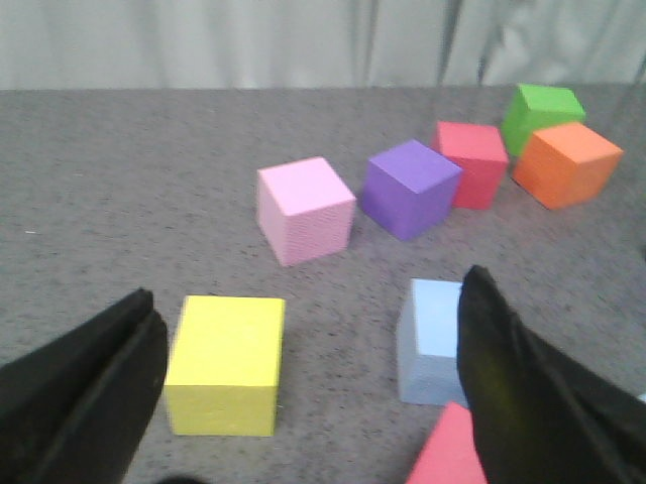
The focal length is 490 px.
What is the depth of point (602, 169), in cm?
48.1
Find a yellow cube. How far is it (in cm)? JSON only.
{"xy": [220, 387], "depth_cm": 26.8}
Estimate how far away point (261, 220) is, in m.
0.437
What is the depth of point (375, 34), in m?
0.620
